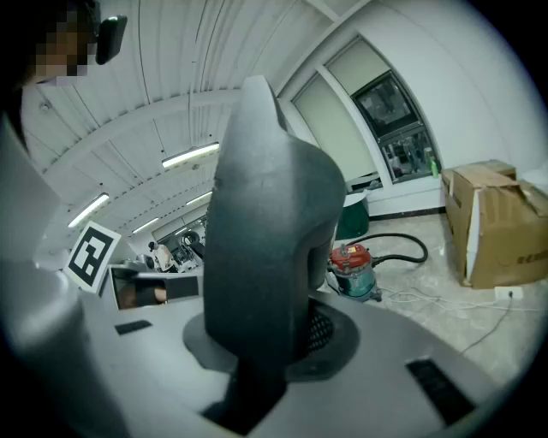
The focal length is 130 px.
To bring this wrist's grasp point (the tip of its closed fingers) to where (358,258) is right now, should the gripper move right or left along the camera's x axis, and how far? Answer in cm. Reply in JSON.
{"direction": "right", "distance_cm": 55.9}

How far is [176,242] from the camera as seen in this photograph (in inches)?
207.24

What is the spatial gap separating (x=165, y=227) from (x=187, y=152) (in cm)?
505.8

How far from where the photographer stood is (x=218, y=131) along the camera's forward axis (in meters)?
2.250

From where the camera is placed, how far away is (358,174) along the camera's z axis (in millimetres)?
1767

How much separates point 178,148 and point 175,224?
15.146 ft

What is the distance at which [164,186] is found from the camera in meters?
2.883

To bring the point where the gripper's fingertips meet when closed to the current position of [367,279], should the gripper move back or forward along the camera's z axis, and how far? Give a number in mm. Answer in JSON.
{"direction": "forward", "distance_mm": 637}

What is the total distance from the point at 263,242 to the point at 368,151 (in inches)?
85.82

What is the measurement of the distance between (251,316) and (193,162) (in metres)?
3.591

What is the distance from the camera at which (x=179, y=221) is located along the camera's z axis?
210.17 inches

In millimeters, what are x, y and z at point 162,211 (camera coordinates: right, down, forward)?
(-4453, -341, 4154)

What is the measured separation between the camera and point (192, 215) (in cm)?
557.0

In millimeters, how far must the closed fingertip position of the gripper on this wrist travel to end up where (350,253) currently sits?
890

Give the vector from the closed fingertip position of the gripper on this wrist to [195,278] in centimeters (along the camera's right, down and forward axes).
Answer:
(-7.3, 0.6, 0.5)

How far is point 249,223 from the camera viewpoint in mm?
63

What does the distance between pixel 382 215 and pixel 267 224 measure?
2189mm

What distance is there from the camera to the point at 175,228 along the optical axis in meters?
5.245

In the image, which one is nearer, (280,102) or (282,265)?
(282,265)

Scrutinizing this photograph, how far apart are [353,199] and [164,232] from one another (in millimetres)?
7226

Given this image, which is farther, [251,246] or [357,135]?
[357,135]

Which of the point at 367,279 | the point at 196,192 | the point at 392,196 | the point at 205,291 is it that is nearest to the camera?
the point at 205,291

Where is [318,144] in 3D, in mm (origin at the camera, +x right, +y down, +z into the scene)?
(771, -1341, 2017)

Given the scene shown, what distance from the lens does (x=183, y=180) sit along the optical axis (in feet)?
10.947

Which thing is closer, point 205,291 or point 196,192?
point 205,291

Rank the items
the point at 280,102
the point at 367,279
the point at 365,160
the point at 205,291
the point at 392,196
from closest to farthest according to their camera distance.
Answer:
the point at 205,291, the point at 367,279, the point at 392,196, the point at 365,160, the point at 280,102

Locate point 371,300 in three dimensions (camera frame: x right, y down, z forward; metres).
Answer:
(0.730, 0.612, 0.753)
